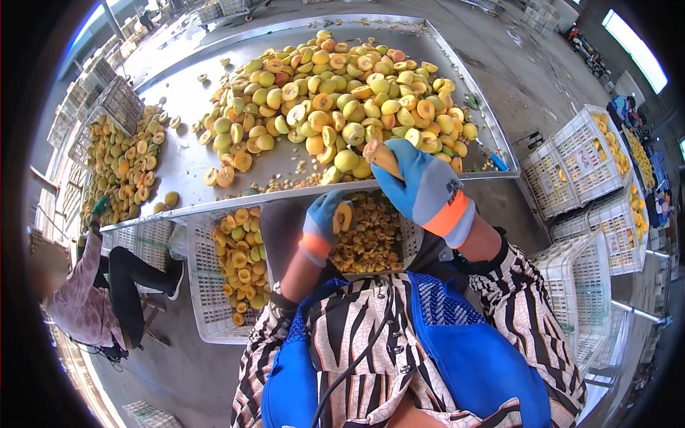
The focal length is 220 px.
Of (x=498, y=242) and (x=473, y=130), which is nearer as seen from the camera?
(x=498, y=242)

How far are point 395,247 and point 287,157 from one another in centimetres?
58.5

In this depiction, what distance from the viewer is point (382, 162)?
22.9 centimetres

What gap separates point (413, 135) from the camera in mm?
519

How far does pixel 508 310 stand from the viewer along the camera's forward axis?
24.8cm

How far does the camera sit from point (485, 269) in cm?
27.7

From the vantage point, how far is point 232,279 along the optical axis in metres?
0.791

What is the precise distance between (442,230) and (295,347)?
23.7 cm

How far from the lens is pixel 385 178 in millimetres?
258

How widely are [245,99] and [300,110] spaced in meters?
0.238

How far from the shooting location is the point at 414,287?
32.6 cm

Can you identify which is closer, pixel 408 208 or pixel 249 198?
pixel 408 208

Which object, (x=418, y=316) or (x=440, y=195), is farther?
(x=418, y=316)

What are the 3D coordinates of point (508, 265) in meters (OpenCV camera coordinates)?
(0.218, 0.073, 0.264)

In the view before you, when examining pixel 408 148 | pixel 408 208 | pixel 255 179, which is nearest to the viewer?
pixel 408 148

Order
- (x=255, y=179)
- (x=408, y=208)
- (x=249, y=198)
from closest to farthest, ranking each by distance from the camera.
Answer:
(x=408, y=208) → (x=249, y=198) → (x=255, y=179)

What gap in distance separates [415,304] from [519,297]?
0.167 meters

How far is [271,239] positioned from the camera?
0.498 metres

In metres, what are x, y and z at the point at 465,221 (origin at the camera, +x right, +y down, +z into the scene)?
(0.125, 0.007, 0.240)

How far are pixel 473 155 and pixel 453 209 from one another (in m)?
0.538

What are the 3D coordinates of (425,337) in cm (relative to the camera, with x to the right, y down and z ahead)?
(7.9, 14.8, 22.8)

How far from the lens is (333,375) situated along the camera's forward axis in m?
0.179

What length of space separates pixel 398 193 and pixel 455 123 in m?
0.514
